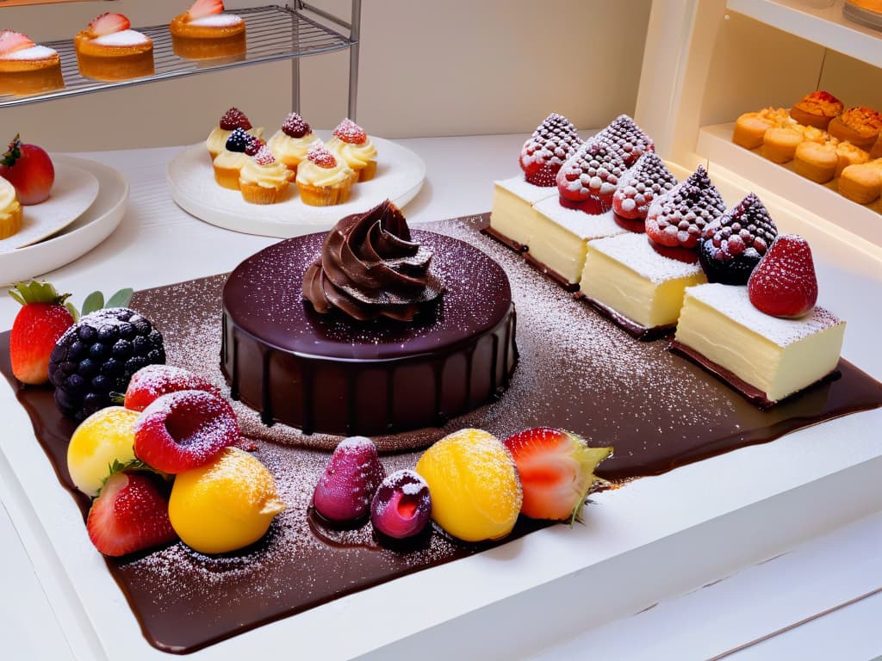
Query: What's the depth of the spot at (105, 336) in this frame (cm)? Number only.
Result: 63.4
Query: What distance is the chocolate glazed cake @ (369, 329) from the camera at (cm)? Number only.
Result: 65.3
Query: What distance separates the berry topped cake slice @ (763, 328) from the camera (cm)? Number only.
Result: 67.3
